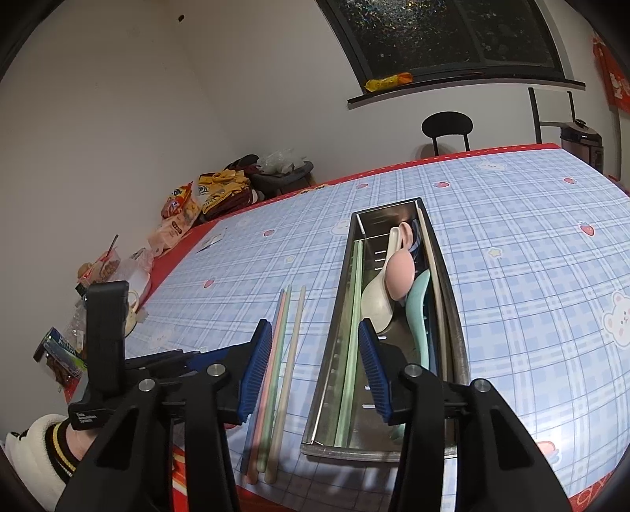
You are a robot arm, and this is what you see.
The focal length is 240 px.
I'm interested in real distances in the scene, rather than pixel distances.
direct distance point (x=248, y=205)–point (x=159, y=386) = 0.98 meters
deeper object, point (x=302, y=406) vs point (x=225, y=164) = Point (x=225, y=164)
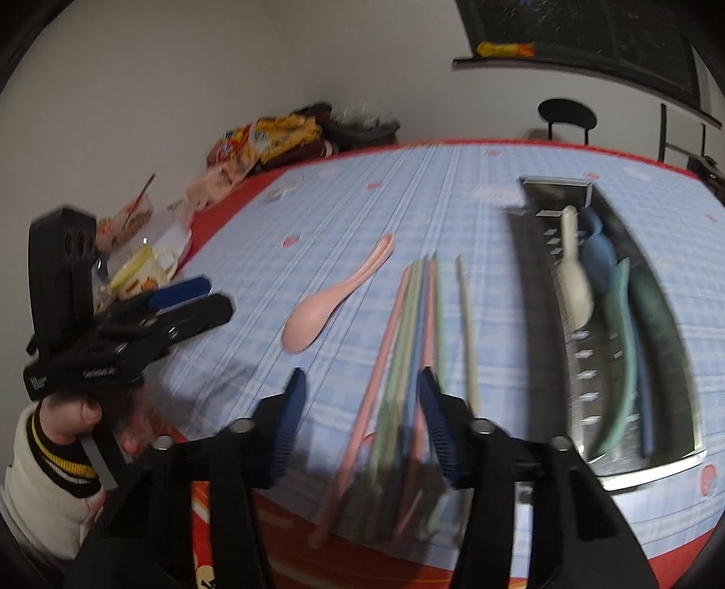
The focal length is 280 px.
direct distance point (x=471, y=371)–point (x=405, y=524) = 0.10 meters
deeper object, point (x=409, y=288) vs point (x=405, y=524) = Point (x=409, y=288)
